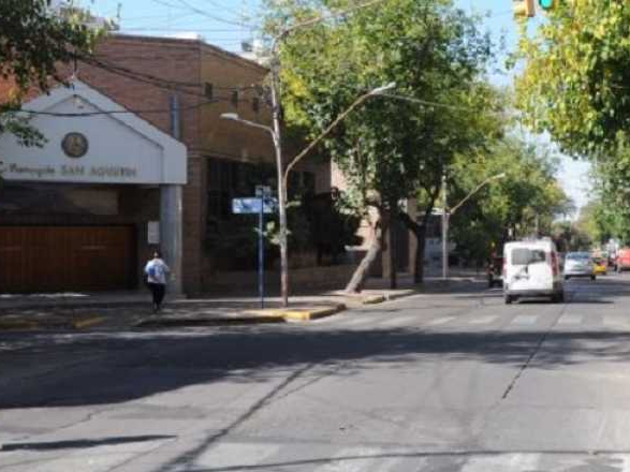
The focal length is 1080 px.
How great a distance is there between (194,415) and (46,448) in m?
1.91

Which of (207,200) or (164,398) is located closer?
(164,398)

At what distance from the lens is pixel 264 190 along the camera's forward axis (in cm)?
2905

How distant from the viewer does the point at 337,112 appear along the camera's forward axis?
3612 cm

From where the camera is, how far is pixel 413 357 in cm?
1553

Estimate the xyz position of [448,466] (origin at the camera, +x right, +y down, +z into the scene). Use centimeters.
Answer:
(96, 167, 776)

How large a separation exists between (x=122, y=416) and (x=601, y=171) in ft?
160

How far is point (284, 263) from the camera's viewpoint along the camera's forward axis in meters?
28.4

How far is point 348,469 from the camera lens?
7.71 metres

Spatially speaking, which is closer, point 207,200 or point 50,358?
point 50,358

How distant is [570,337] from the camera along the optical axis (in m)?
19.3

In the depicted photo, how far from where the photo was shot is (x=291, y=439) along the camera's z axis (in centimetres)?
894

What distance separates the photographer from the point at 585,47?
19680mm

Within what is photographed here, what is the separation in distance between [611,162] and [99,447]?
153ft

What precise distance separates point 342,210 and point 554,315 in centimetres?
1480

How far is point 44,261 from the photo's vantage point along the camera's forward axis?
34756 mm

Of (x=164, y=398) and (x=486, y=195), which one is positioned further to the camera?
(x=486, y=195)

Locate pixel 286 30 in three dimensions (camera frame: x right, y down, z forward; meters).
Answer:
(-0.72, -5.17, 27.19)

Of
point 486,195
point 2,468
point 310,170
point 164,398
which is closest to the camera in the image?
point 2,468

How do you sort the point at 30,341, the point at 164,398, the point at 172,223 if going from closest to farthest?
1. the point at 164,398
2. the point at 30,341
3. the point at 172,223

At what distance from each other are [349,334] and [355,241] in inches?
1073

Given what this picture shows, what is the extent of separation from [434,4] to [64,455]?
3109cm

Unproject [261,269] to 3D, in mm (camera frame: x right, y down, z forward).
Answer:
(-1366, 864, 27686)
